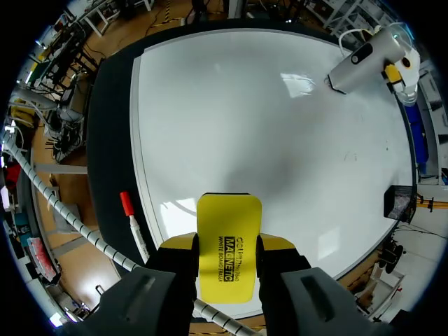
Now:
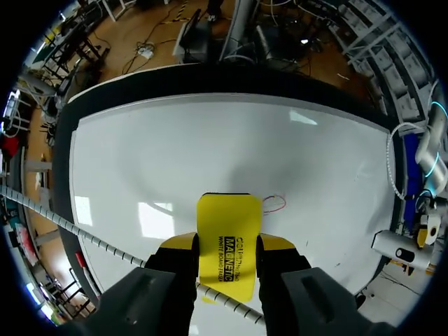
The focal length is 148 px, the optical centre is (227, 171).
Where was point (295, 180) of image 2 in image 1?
[335, 72]
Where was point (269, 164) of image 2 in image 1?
[318, 61]
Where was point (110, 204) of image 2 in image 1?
[207, 85]
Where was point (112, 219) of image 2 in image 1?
[209, 99]
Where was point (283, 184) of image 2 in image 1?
[330, 73]
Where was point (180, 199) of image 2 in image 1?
[279, 73]
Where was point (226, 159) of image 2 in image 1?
[296, 56]
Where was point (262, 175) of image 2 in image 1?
[318, 66]
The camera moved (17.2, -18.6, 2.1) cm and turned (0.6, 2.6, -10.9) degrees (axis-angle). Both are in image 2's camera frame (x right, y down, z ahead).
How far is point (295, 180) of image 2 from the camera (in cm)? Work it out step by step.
Same point in image 1: (335, 72)
Lens distortion: too large to triangulate
Depth ~ 20.2 cm
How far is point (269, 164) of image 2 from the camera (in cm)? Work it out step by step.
Same point in image 1: (318, 61)
Lens distortion: too large to triangulate
Depth ~ 19.9 cm
